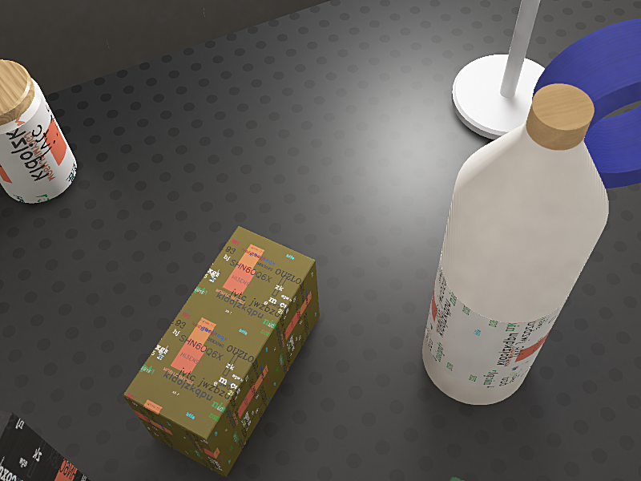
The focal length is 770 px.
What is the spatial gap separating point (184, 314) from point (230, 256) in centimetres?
5.8

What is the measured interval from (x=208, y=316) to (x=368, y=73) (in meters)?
0.367

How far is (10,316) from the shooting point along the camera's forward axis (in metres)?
0.678

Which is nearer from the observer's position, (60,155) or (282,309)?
(282,309)

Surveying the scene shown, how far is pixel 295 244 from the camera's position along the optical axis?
707mm

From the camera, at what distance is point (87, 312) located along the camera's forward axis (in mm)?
678

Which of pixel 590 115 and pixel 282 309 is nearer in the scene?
pixel 590 115

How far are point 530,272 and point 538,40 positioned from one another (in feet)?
1.559

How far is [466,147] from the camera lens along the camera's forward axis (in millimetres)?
759

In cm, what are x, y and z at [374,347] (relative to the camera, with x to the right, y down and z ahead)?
(4.6, 9.0, 65.2)

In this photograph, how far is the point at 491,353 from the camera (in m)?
0.535

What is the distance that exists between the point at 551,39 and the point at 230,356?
51.8 centimetres

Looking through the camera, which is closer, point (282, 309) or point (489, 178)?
point (489, 178)

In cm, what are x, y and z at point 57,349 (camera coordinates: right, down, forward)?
(-22.6, 9.3, 66.0)

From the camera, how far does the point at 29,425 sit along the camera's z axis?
2.054 ft

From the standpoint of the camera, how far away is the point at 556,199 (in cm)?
40.4

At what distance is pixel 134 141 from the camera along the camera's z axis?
776mm
